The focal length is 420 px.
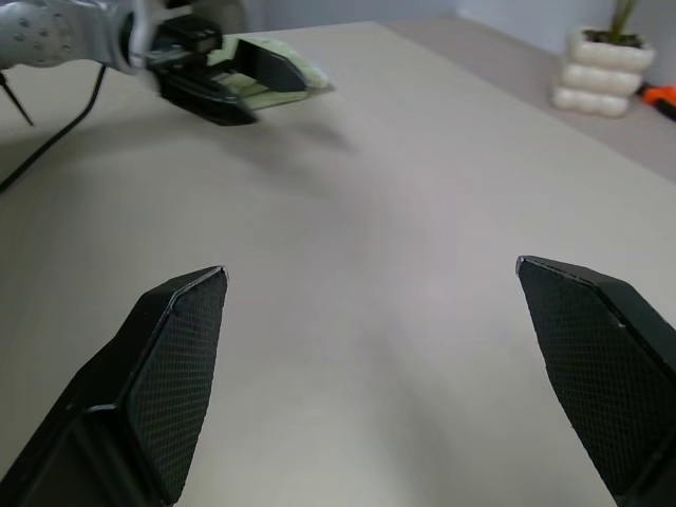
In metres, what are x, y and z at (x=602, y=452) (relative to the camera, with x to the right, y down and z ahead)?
(0.045, 0.034, 0.070)

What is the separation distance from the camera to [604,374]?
0.069m

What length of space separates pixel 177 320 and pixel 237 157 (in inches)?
13.55

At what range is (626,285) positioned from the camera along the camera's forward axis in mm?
74

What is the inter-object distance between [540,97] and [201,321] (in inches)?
23.30

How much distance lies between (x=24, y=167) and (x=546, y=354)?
437 millimetres

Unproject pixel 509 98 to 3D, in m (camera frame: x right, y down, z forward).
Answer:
(0.228, -0.198, 0.537)

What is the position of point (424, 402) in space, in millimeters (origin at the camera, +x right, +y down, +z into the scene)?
(47, 78, 215)

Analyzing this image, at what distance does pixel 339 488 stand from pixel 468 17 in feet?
2.819

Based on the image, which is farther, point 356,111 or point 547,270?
point 356,111

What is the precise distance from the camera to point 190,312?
0.252ft

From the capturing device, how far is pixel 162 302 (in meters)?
0.072

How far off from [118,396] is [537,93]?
2.056 feet

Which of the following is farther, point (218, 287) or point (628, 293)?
point (218, 287)

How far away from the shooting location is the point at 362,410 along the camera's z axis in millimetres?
216

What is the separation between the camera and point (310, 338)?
0.248 m

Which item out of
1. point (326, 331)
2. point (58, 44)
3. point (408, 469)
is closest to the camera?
point (408, 469)

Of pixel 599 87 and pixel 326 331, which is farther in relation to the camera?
pixel 599 87

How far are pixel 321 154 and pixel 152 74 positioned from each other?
159mm

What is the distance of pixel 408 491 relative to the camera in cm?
18.6

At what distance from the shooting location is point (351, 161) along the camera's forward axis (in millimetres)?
398

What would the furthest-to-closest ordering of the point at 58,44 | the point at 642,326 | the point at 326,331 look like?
the point at 58,44, the point at 326,331, the point at 642,326

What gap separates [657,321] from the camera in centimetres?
6.5
